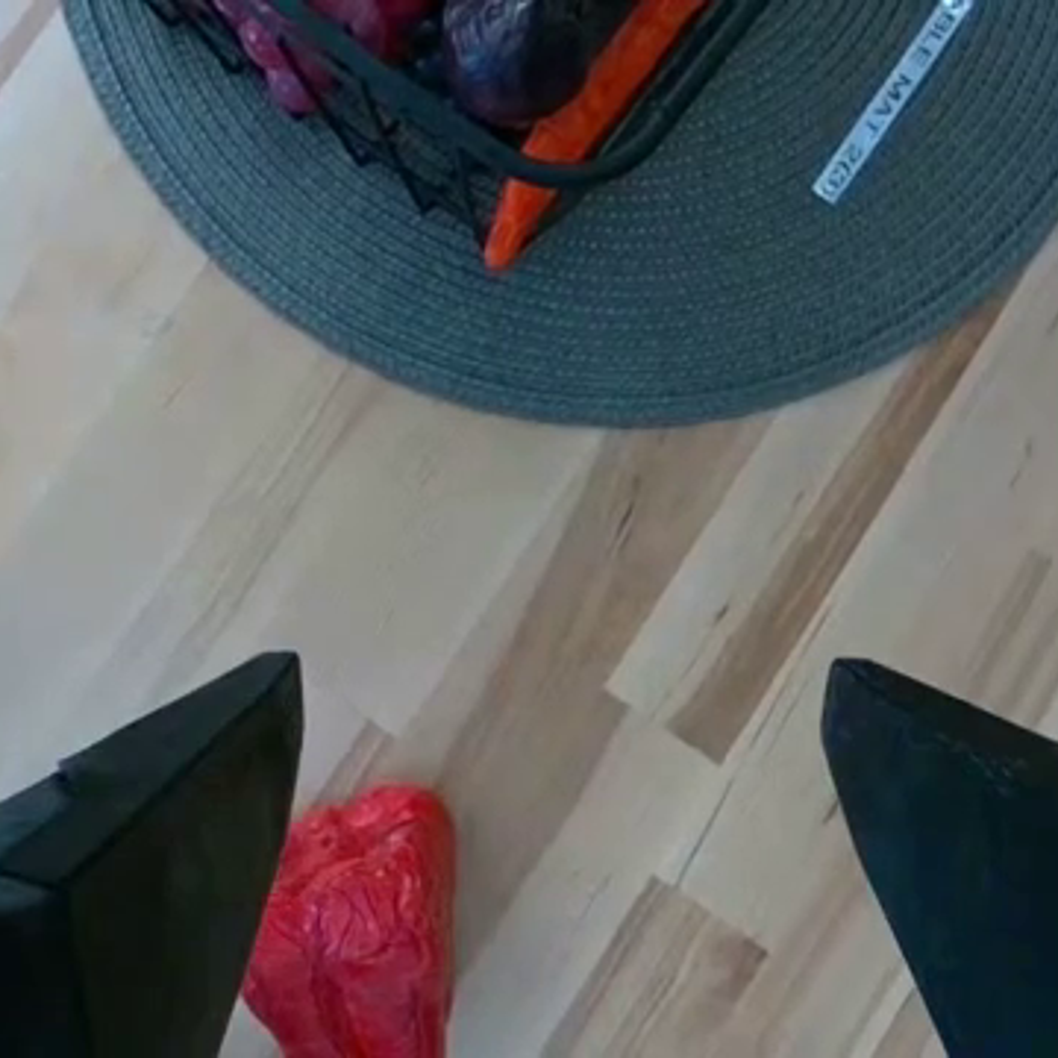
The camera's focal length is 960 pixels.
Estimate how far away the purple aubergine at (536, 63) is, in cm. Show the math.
Physical size ~ 3.5 cm
Endpoints: (448, 63), (589, 63)
Size in the image = 589 - 448 = 141 px
Depth = focal length * physical size / size in the image = 960 * 3.5 / 141 = 23.8 cm
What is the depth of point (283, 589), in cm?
29.4
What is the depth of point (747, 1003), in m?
0.29
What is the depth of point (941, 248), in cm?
30.8
